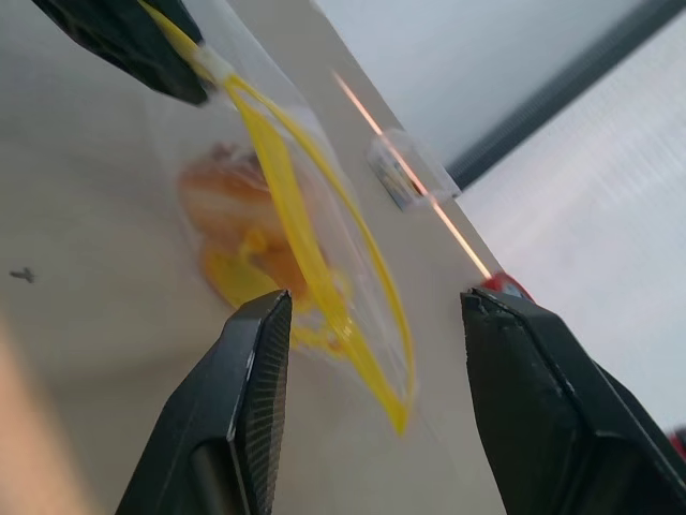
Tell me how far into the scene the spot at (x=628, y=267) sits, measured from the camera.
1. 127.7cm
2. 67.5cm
2. 67.5cm
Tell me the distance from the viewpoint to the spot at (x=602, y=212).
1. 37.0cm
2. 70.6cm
2. 70.6cm
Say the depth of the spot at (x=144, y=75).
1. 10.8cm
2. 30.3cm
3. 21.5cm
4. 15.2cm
4. 15.2cm
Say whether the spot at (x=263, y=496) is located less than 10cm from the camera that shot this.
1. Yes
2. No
1. Yes
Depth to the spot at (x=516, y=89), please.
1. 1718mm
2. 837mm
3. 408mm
2. 837mm
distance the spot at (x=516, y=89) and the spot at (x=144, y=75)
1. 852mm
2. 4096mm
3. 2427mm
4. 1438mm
1. 852mm
